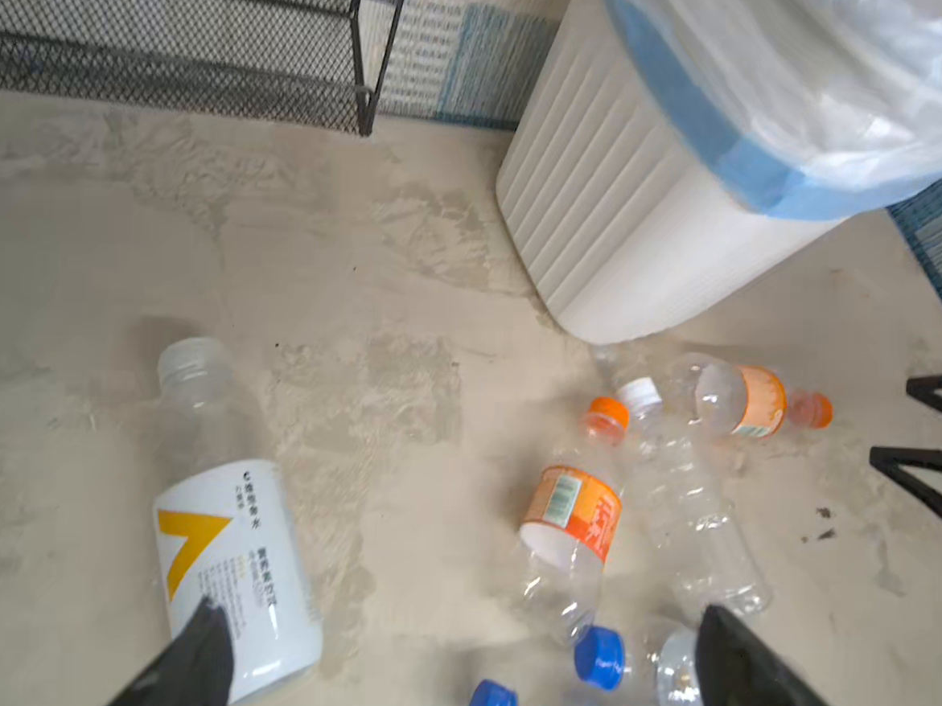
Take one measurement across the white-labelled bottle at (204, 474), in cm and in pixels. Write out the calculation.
Actual span ≈ 18.5 cm
Edge pixels: (170, 346), (263, 689)
Span in pixels = sqrt((263 - 170)^2 + (689 - 346)^2) = 355 px
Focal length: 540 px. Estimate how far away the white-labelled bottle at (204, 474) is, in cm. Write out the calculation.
Distance = focal length * actual span / span in pixels = 540 * 18.5 / 355 = 28.1 cm
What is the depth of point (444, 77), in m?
0.526
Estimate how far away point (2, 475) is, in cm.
30.2
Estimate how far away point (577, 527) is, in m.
0.333
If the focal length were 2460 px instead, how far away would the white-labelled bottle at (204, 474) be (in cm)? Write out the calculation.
Distance = focal length * actual span / span in pixels = 2460 * 18.5 / 355 = 128.2 cm
